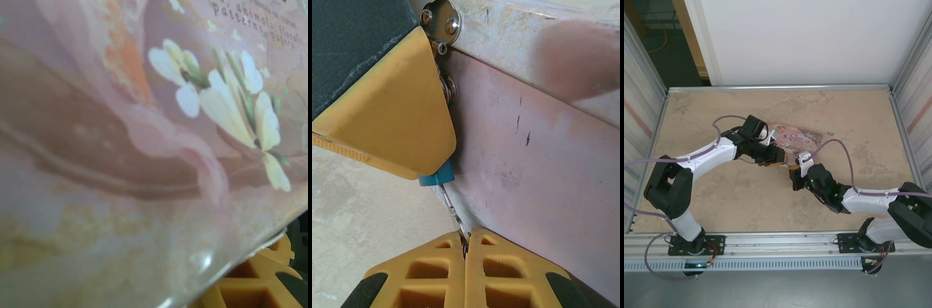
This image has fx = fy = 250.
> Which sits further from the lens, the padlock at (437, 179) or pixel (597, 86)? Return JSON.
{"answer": "padlock at (437, 179)"}
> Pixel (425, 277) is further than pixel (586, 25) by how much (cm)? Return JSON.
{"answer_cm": 2.8}
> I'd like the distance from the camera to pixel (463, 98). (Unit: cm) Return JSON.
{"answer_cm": 8.4}
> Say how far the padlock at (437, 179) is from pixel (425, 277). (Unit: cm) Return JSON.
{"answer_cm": 3.1}
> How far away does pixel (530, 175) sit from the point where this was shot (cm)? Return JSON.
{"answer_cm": 6.5}
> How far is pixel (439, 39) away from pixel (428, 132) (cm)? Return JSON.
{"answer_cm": 3.4}
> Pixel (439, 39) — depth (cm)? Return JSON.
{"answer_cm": 8.4}
